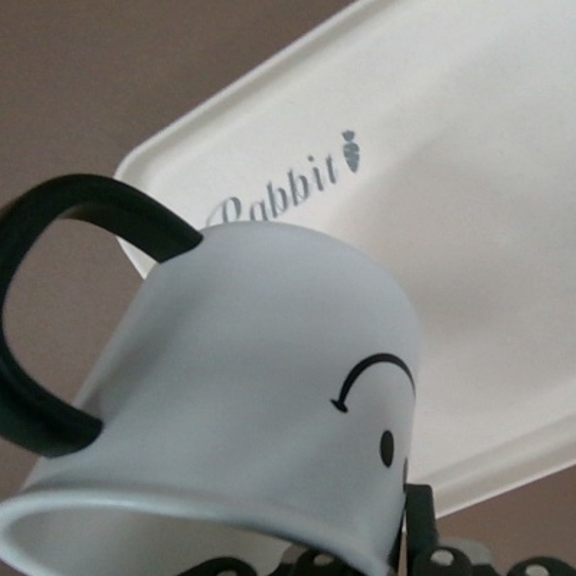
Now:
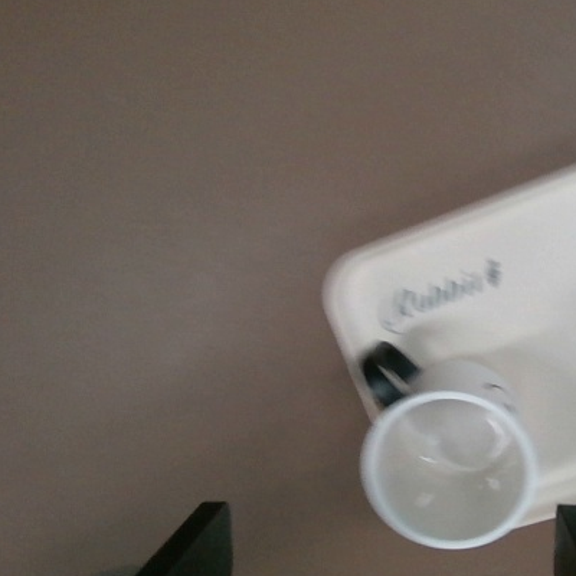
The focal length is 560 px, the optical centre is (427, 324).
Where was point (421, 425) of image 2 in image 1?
hidden
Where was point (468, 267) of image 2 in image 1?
[310, 147]
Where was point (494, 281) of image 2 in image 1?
[354, 164]
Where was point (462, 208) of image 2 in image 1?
[284, 52]
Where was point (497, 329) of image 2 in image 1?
[373, 236]
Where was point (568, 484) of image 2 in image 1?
[514, 445]
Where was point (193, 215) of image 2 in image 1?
out of view
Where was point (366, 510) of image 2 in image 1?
hidden
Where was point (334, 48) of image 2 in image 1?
out of view
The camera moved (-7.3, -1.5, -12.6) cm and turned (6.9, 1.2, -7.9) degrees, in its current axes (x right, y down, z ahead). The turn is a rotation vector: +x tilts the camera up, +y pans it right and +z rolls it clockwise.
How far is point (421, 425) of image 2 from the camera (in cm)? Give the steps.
Same point in image 1: hidden, so can't triangulate
Estimated depth: about 38.6 cm
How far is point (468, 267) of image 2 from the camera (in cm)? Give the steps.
Same point in image 1: (310, 147)
Lens distortion: small
Corrected for the turn = (310, 147) rotated by (-6.9, -1.2, 7.9) degrees = (322, 203)
Shift in x = 322 - 468 = -146 px
Pixels from centre = 322 - 427 = -105 px
Depth = (focal length * move right - pixels from centre * move ahead) / shift = (560 * (-7.3) - (-105) * (-12.6)) / (-146) = (-4088 - 1323) / (-146) = -5411 / (-146) = 37.1 cm
